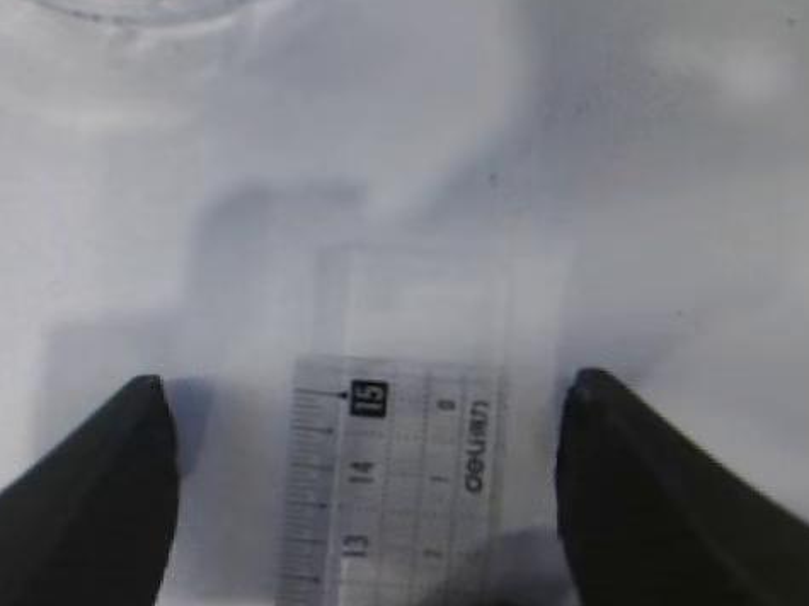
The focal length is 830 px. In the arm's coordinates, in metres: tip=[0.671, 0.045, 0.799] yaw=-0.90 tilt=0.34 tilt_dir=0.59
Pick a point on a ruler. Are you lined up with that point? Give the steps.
Ruler: at (394, 492)
Where the gripper would land: (361, 385)
Offset right in the image ~ 0.005 m
Offset up in the image ~ -0.016 m
Image right, in the arm's axes = (cos(yaw), sin(yaw)) = (cos(-0.90), sin(-0.90)) = (0.622, -0.783)
Image up, in the arm's axes = (-sin(yaw), cos(yaw)) = (0.783, 0.622)
Move = offset right * image right + offset up * image up = 0.005 * (0.622, -0.783) + (-0.016) * (0.783, 0.622) = (-0.009, -0.014) m
Goal = tip + move = (0.671, 0.045) + (-0.009, -0.014) = (0.662, 0.031) m
Length of the move = sqrt((-0.009)**2 + (-0.014)**2) = 0.017 m
Lined up (within 0.02 m)? 0.017 < 0.02, so yes
